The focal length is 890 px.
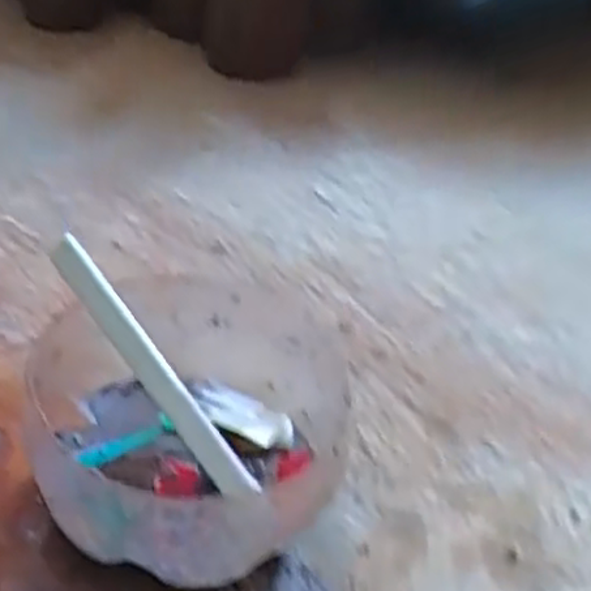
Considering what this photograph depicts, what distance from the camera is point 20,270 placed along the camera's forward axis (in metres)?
0.902

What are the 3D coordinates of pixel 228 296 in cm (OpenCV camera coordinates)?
(-5.4, 0.2, 72.8)

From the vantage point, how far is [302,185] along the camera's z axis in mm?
1102

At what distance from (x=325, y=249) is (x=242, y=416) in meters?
0.352

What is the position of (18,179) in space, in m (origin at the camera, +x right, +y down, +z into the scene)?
(-0.336, -0.142, 1.078)

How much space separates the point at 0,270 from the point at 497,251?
1.859 ft

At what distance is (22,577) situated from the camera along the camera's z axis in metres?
0.615

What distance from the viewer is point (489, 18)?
1413 mm

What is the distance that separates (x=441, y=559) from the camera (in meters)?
0.700

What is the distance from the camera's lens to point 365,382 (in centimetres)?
84.8

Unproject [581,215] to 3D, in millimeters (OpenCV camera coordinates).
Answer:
(309, -80, 1094)

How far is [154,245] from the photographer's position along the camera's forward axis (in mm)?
971

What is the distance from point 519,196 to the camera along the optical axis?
1147mm

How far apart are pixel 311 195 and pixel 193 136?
0.168 meters

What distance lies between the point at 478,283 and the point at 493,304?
0.045 metres

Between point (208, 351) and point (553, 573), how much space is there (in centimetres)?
32.4

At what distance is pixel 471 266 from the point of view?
1.075 metres
